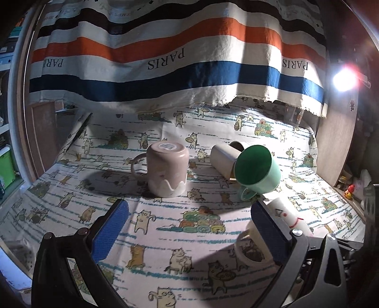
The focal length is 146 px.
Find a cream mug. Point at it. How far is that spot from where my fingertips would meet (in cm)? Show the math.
Where the fingertips would meet: pixel (188, 196), depth ≈ 13.1 cm
Cream mug: pixel (223, 157), depth ≈ 35.3 cm
Forward = object depth - fingertip depth = 35.3 - 13.1 = 22.2 cm
Right of the fingertips ≈ 8.8 cm
Down from the fingertips ≈ -3.6 cm
Total distance = √(forward² + right² + down²) = √(22.2² + 8.8² + (-3.6)²) = 24.2 cm
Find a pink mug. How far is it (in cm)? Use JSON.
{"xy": [167, 169], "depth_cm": 25.0}
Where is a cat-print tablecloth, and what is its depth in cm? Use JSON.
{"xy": [165, 237], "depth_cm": 19.4}
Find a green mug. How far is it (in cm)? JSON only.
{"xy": [257, 172], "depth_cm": 30.2}
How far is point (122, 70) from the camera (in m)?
0.343
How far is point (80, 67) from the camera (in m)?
0.270
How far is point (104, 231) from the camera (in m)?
0.068
